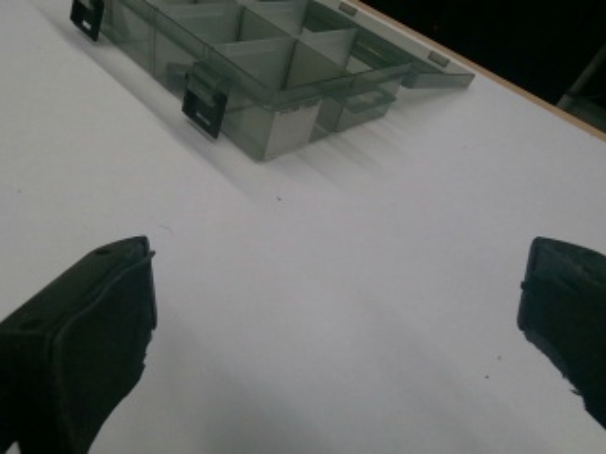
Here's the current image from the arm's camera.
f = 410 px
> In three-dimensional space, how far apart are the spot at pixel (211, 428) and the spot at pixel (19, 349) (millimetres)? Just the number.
77
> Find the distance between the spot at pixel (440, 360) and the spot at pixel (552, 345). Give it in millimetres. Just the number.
83
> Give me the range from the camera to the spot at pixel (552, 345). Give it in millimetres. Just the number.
81
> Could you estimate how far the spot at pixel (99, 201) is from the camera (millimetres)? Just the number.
169
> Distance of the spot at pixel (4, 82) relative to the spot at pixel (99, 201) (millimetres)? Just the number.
102
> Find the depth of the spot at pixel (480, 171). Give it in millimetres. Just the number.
278
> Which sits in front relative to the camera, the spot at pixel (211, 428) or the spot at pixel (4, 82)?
spot at pixel (211, 428)
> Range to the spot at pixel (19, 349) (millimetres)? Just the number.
56
